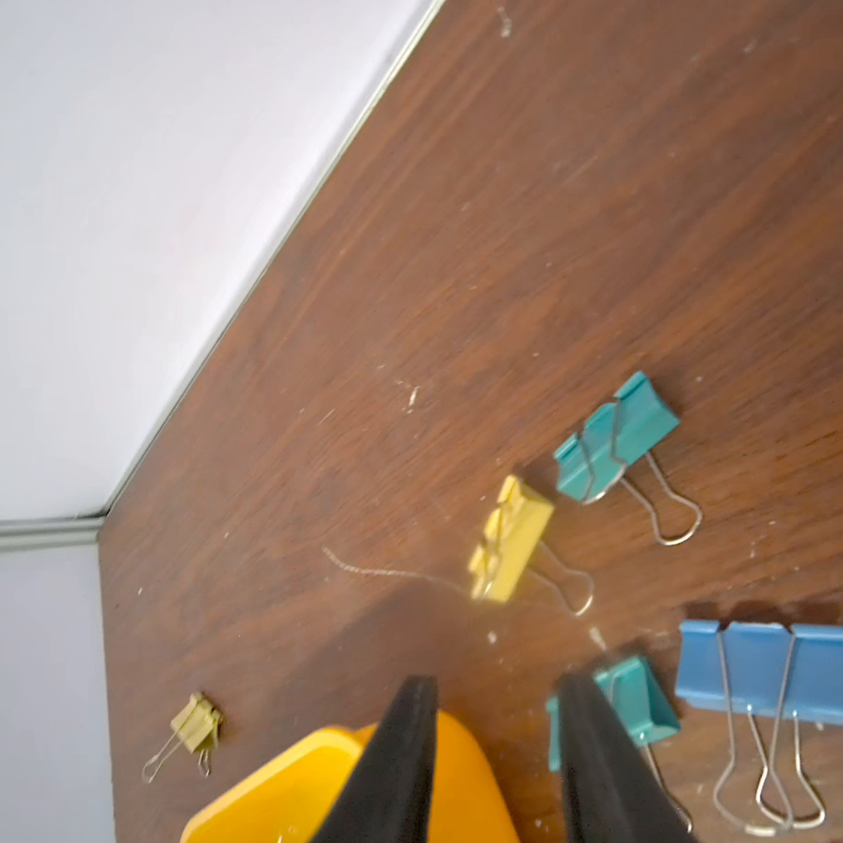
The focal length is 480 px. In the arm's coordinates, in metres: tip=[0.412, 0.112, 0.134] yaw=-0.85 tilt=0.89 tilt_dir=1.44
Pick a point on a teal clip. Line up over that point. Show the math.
Teal clip: at (627, 682)
Going straight down, the gripper lands at: (670, 615)
Offset right in the image ≈ -0.015 m
Offset up in the image ≈ -0.024 m
Image right, in the arm's axes = (cos(yaw), sin(yaw)) = (cos(-0.85), sin(-0.85)) = (0.660, -0.751)
Image up, in the arm's axes = (-sin(yaw), cos(yaw)) = (0.751, 0.660)
Move = offset right * image right + offset up * image up = -0.015 * (0.660, -0.751) + (-0.024) * (0.751, 0.660) = (-0.028, -0.005) m
Goal = tip + move = (0.412, 0.112) + (-0.028, -0.005) = (0.384, 0.107) m
Length of the move = sqrt((-0.028)^2 + (-0.005)^2) = 0.028 m
Lined up already (within 0.02 m)? 0.028 >= 0.02, so no
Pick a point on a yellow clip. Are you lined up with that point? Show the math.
Yellow clip: at (518, 522)
Going straight down, the gripper lands at: (670, 615)
Offset right in the image ≈ -0.058 m
Offset up in the image ≈ 0.032 m
Image right, in the arm's axes = (cos(yaw), sin(yaw)) = (cos(-0.85), sin(-0.85)) = (0.660, -0.751)
Image up, in the arm's axes = (-sin(yaw), cos(yaw)) = (0.751, 0.660)
Move = offset right * image right + offset up * image up = -0.058 * (0.660, -0.751) + 0.032 * (0.751, 0.660) = (-0.014, 0.065) m
Goal = tip + move = (0.412, 0.112) + (-0.014, 0.065) = (0.398, 0.177) m
Length of the move = sqrt((-0.014)^2 + 0.065^2) = 0.066 m
Lined up (within 0.02 m)? 0.066 >= 0.02, so no
